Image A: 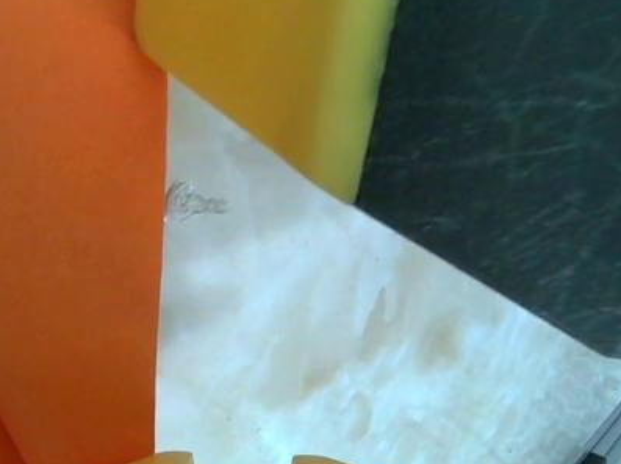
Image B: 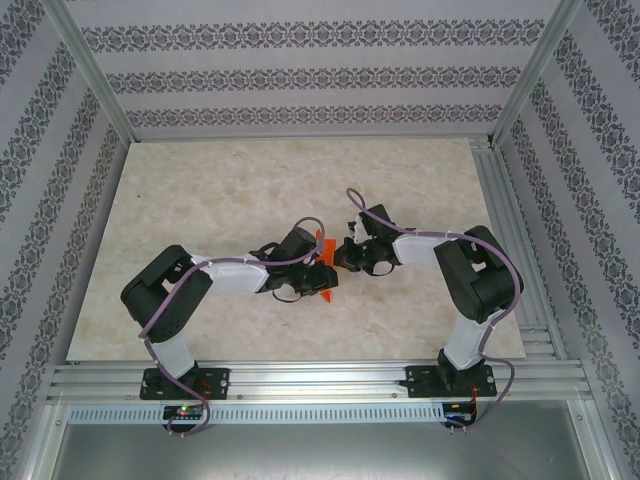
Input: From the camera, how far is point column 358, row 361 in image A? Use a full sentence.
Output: The z-distance from the camera to point column 358, row 361 in image A is 16.3cm.
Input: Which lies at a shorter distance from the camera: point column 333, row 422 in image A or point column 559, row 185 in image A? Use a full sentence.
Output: Looking at point column 333, row 422 in image A and point column 559, row 185 in image A, what sits nearer the lens is point column 559, row 185 in image A.
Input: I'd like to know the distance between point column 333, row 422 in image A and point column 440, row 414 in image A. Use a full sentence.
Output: The real-world distance between point column 333, row 422 in image A and point column 440, row 414 in image A is approximately 6.6cm.
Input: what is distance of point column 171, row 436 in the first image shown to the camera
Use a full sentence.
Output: The z-distance from the camera to point column 171, row 436 in the first image shown is 11.6cm.
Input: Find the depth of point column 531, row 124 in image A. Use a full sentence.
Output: The depth of point column 531, row 124 in image A is 4.5cm.
